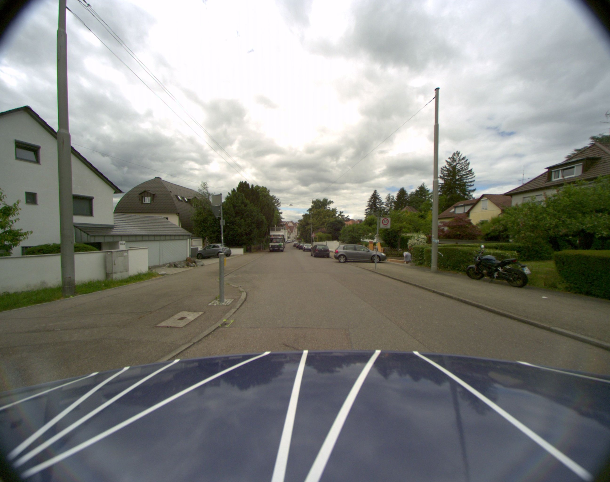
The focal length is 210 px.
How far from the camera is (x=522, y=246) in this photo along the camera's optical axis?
14.0 m

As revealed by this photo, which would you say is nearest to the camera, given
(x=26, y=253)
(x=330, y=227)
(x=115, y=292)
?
(x=115, y=292)

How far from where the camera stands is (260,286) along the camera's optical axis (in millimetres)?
8107

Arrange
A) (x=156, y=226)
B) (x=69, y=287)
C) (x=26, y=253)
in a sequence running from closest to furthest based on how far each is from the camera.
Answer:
(x=69, y=287)
(x=26, y=253)
(x=156, y=226)

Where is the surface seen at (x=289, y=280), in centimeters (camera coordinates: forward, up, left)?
(931, -160, 73)

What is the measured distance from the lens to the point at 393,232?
2758 centimetres

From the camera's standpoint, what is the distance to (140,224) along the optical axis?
60.4 ft

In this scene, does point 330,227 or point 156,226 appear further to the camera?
point 330,227

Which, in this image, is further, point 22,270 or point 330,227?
point 330,227

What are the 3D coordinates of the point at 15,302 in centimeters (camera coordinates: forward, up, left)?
(563, -154, 764)

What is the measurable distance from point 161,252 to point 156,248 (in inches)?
21.2

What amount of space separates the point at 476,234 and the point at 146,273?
1006 inches

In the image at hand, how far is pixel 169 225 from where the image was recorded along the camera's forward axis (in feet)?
69.9

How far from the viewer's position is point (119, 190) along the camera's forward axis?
606 inches

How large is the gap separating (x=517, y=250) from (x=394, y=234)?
14.1 metres

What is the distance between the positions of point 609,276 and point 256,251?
3125 cm

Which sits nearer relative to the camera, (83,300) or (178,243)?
(83,300)

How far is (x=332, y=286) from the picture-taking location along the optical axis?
7.97m

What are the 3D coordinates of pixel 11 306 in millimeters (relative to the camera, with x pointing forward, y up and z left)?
(5276, -1545, 7249)

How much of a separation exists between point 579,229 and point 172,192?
36.0m

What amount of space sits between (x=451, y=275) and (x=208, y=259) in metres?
21.4

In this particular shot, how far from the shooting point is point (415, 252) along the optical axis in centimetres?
1421

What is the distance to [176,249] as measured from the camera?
1992 cm
